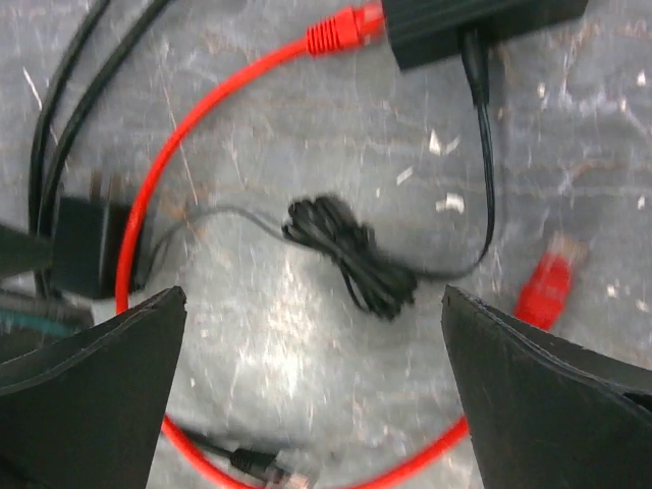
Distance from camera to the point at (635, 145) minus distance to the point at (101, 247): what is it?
-2.0 inches
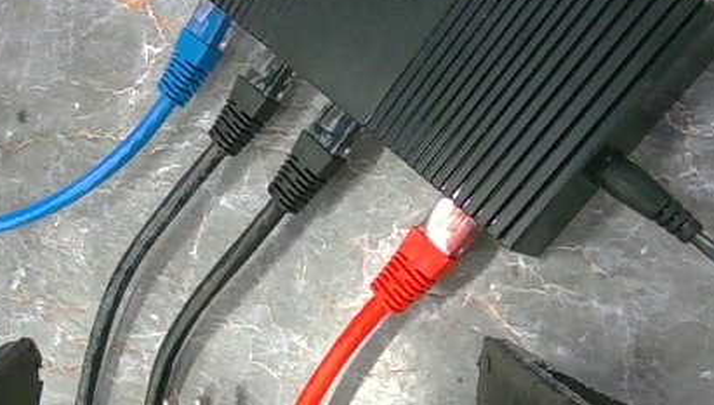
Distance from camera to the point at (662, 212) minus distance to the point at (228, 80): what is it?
-2.9 inches
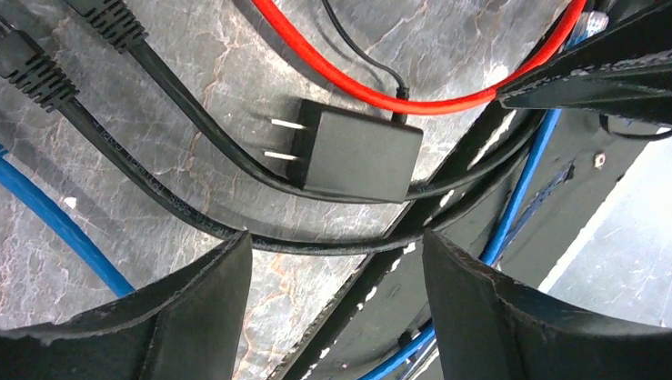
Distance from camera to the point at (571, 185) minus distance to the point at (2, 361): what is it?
8.0 inches
